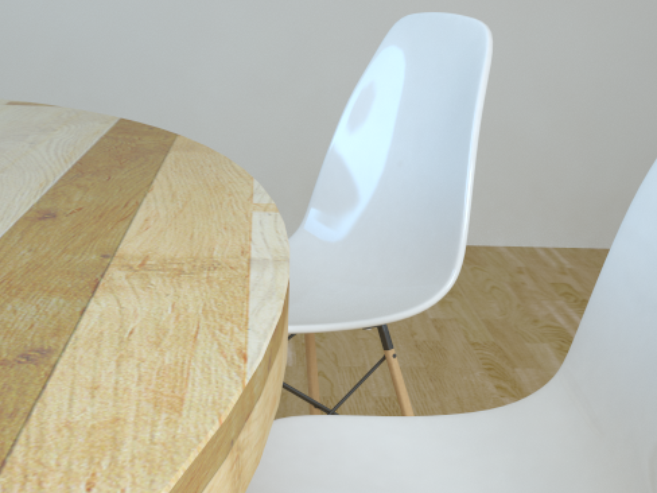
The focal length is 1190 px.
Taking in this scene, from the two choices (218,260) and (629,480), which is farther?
(629,480)

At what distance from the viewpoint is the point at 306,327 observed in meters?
1.65

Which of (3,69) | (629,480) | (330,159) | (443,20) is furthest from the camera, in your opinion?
(3,69)

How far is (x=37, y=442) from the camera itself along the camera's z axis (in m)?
0.56

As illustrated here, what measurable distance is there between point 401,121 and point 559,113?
2.52m

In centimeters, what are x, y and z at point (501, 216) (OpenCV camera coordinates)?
(65, -11, 444)

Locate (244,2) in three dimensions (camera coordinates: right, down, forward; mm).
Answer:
(-293, -858, 4220)

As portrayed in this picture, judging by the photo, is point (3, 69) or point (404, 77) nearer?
point (404, 77)

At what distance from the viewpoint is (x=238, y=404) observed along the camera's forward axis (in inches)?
24.8

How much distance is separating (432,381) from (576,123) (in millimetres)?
1806

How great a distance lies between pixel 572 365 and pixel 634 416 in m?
0.15

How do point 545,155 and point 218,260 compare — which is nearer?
point 218,260

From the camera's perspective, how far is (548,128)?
14.4 feet

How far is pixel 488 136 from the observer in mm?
4372

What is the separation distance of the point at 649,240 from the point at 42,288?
66 cm

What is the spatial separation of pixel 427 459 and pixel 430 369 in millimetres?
1753

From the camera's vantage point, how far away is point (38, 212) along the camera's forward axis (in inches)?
42.6

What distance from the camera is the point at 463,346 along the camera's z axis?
3.19 meters

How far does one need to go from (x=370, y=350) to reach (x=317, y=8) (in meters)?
1.58

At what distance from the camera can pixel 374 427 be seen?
130cm

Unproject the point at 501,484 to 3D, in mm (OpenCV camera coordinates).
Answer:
(176, 242, 1201)

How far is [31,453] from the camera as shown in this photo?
545mm

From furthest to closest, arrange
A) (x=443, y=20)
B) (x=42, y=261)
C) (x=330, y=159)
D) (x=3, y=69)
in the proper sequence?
(x=3, y=69)
(x=330, y=159)
(x=443, y=20)
(x=42, y=261)
